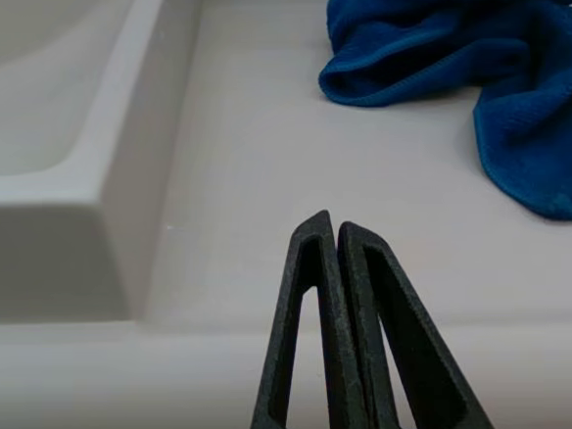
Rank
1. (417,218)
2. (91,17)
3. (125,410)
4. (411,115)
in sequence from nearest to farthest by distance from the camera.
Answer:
(125,410), (417,218), (411,115), (91,17)

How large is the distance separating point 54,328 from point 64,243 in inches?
1.52

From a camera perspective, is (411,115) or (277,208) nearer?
(277,208)

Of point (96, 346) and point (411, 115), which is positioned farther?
point (411, 115)

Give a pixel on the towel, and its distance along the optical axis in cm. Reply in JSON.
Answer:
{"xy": [499, 35], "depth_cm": 34.3}

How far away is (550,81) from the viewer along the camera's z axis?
0.332m

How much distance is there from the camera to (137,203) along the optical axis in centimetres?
24.8

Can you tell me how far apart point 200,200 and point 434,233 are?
10.6cm

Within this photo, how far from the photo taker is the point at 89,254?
21.1 centimetres

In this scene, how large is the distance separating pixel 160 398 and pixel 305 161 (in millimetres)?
148

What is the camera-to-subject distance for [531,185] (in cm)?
29.5

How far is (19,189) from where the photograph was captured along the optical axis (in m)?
0.201

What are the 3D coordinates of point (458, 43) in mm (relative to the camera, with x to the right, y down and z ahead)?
(92, -90, 342)

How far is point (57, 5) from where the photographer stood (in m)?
0.464

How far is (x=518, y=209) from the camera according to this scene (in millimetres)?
284

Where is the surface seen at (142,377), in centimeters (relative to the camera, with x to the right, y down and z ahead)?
(-4.8, 5.5, 20.9)

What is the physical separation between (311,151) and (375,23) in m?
0.082

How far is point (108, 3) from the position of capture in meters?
0.463
